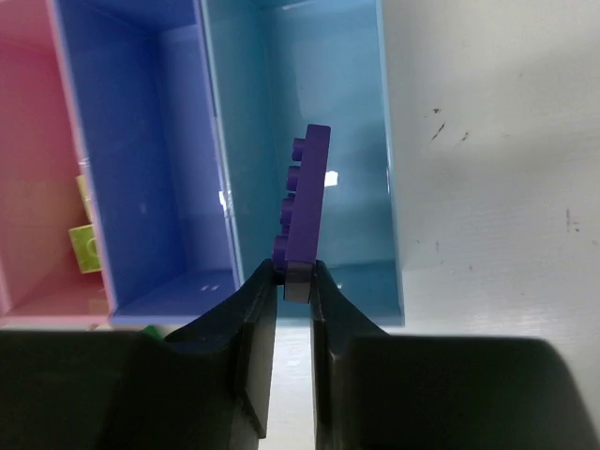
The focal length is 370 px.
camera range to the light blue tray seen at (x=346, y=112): 8.6 inches.
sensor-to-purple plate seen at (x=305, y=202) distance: 5.2 inches.
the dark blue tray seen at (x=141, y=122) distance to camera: 8.6 inches.
